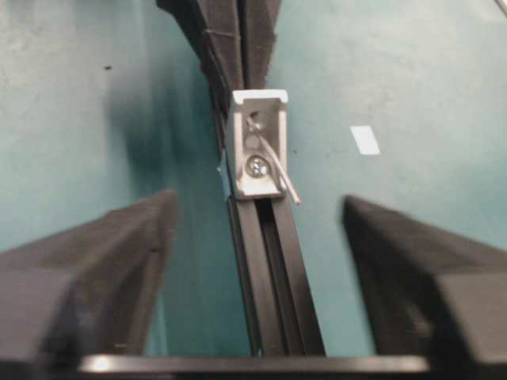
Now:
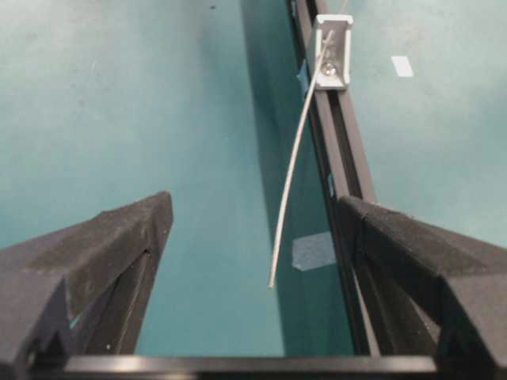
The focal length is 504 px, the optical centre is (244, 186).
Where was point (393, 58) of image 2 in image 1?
[352, 129]
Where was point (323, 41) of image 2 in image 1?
[246, 127]
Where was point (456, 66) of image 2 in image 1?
[435, 136]
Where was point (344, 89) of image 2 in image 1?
[282, 196]
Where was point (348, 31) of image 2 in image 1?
[281, 112]
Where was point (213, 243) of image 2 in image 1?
out of view
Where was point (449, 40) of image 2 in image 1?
[424, 101]
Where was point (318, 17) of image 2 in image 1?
[236, 93]
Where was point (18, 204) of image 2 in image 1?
out of view
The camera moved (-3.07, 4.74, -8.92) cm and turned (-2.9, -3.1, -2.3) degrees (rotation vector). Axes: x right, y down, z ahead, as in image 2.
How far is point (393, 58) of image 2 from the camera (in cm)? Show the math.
In image 1: (352, 129)
Lens distortion: small
Without the rotation = (352, 129) rotated by (2.9, 3.1, 2.3) degrees = (385, 107)
Disparity in y = 107 − 58 = 49 px
Pixels from centre = 107 − 186 = -79 px
Depth = (focal length × move down − pixels from centre × move ahead) / disparity = (504 × 4.74 − (-79) × (-8.92)) / 49 = (2388.96 − 704.68) / 49 = 1684.28 / 49 = 34.4 cm
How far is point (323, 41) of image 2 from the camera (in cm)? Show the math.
In image 1: (246, 127)
Lens distortion: small
Without the rotation = (246, 127) rotated by (2.9, 3.1, 2.3) degrees = (276, 102)
Disparity in y = 102 − 41 = 61 px
Pixels from centre = 102 − 186 = -84 px
Depth = (focal length × move down − pixels from centre × move ahead) / disparity = (504 × 4.74 − (-84) × (-8.92)) / 61 = (2388.96 − 749.28) / 61 = 1639.68 / 61 = 26.9 cm
